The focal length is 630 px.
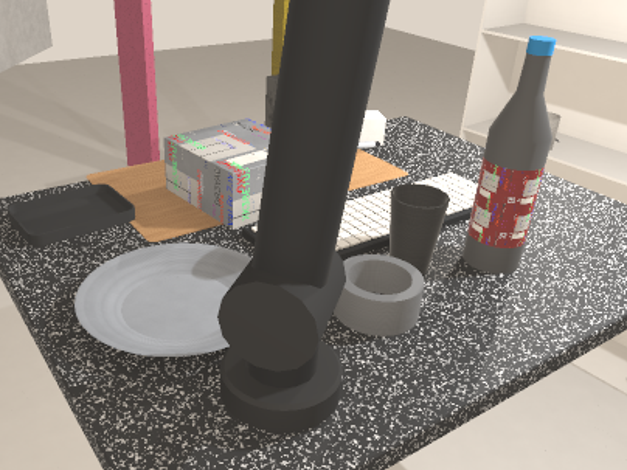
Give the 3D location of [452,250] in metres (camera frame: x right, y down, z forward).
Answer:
(0.198, 0.022, 0.914)

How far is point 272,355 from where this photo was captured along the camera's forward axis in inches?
21.66

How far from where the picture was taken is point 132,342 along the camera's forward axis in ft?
2.177

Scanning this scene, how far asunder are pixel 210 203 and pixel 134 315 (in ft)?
0.895

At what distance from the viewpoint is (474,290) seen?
823 mm

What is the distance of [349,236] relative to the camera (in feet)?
2.941

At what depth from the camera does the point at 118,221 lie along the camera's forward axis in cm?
91.1

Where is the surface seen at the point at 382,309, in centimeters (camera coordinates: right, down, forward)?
(7.7, 8.3, 70.7)

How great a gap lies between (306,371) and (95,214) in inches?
19.48

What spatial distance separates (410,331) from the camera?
2.420 feet

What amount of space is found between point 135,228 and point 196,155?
0.462 ft

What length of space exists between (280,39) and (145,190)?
1.654 meters

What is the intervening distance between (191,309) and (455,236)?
42.4cm

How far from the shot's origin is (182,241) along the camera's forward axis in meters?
0.886

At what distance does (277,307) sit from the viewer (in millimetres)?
525

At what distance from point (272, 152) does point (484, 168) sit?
1.369 ft

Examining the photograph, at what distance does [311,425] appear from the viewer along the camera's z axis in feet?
1.925

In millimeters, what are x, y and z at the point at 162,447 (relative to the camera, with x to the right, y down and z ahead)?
(-136, 191, 557)
